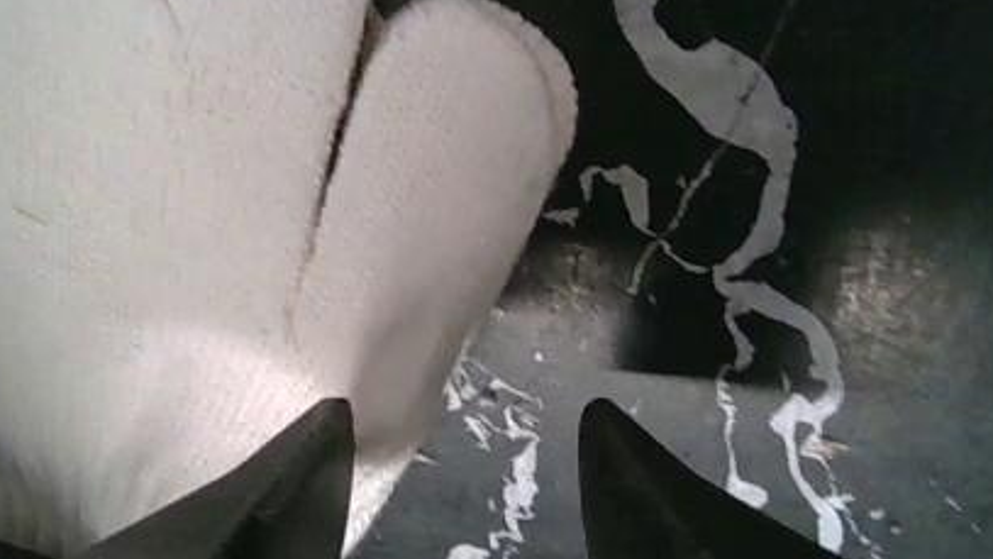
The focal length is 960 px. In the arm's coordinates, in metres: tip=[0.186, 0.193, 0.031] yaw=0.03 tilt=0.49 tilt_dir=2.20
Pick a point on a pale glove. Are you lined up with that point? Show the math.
Pale glove: pixel (64, 64)
Where the gripper would land: (500, 361)
Gap right in the image ≈ -0.066 m
Gap up in the image ≈ 0.050 m
Image right, in the arm's axes = (cos(yaw), sin(yaw)) = (cos(0.03), sin(0.03)) = (1.000, 0.030)
Image up, in the arm's axes = (-sin(yaw), cos(yaw)) = (-0.030, 1.000)
Move = gap right × image right + gap up × image up = -0.066 × (1.000, 0.030) + 0.050 × (-0.030, 1.000) = (-0.068, 0.048) m
Goal = tip + move = (0.186, 0.193) + (-0.068, 0.048) = (0.118, 0.241) m
Distance to move = √((-0.068)² + 0.048²) = 0.083 m
Lined up (within 0.02 m)? 0.083 ≥ 0.02, so no
